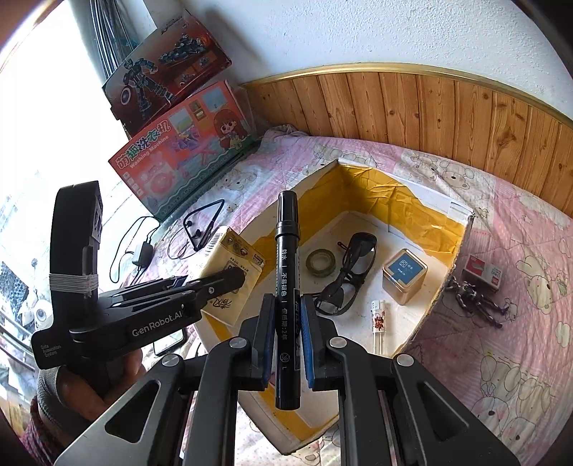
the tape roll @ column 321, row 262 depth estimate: 35 centimeters
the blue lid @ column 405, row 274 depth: 24 centimeters
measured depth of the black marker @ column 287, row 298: 12 centimeters
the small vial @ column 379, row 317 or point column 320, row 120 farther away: point column 320, row 120
